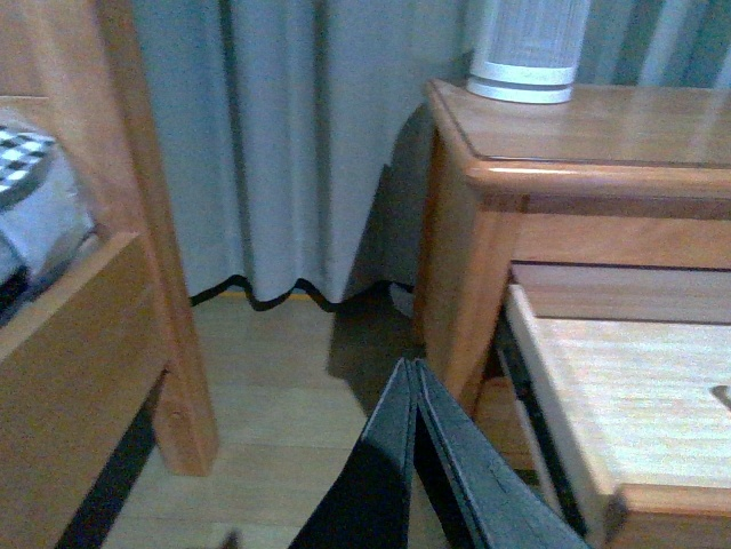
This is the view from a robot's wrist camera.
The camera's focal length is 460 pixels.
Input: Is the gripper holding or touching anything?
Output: No, it doesn't appear to be holding or touching anything.
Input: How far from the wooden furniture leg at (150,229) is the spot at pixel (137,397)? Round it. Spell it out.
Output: Seventeen centimetres.
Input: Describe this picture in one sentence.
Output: A dark pointed gripper reaches into a room with a wooden bed frame on the left, a wooden cabinet with an open drawer on the right, and a long curtain behind them.
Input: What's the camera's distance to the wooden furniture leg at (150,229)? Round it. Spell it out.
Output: Forty-five centimetres.
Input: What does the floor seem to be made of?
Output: It looks like wood or wood-style planks.
